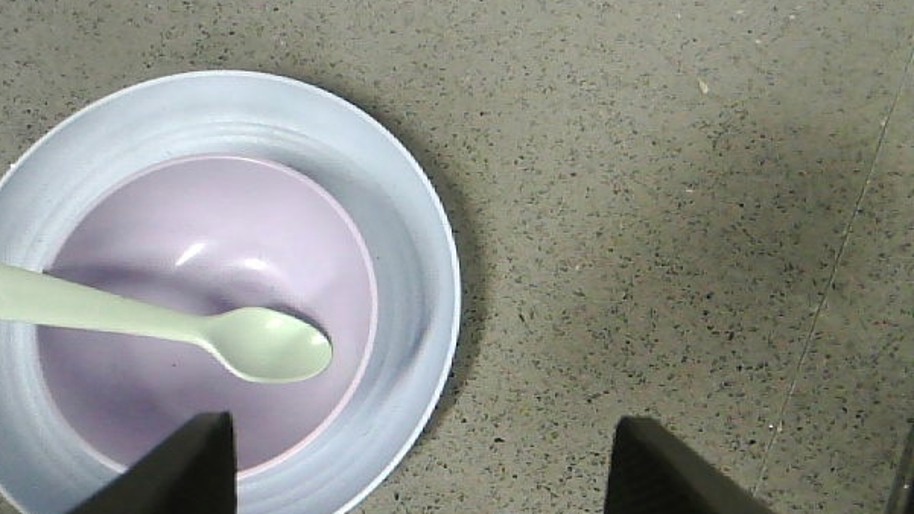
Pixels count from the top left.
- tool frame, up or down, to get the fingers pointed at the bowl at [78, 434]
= down
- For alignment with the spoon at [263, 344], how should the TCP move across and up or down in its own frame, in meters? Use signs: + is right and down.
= [-0.071, 0.076]
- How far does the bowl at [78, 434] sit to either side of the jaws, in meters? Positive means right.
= -0.130
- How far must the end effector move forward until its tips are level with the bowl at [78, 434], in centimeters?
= 14.4
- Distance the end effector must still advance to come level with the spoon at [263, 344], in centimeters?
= 20.1
